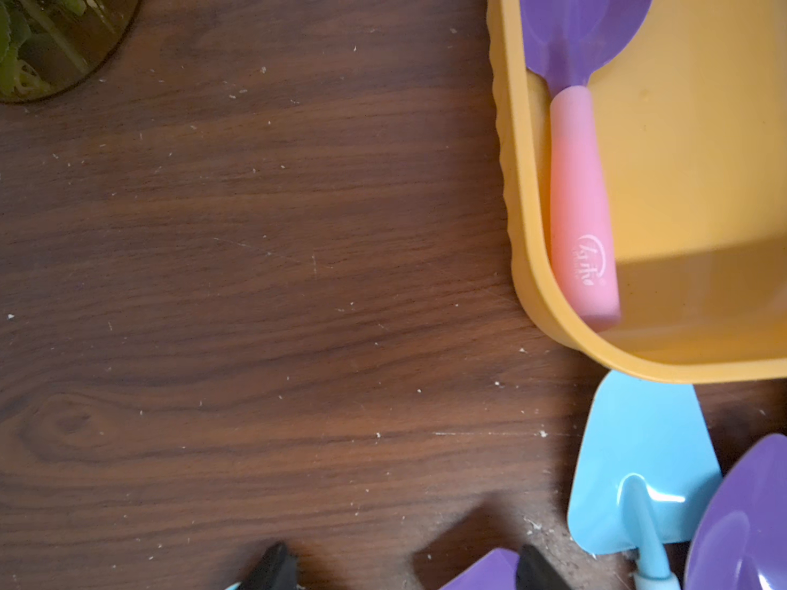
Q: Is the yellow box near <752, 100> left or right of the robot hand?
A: My answer: right.
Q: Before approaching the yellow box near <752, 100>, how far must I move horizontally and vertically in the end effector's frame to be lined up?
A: The in-plane displacement from the gripper axis to the yellow box near <752, 100> amounts to 0.17 m right and 0.10 m up.
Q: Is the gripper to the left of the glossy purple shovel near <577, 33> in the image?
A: Yes.
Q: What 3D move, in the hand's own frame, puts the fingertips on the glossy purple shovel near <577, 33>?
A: Shift 0.09 m right, 0.13 m up and 0.15 m forward.
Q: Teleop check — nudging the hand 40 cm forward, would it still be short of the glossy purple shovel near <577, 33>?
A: No.
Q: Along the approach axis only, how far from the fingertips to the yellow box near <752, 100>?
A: 0.14 m forward.
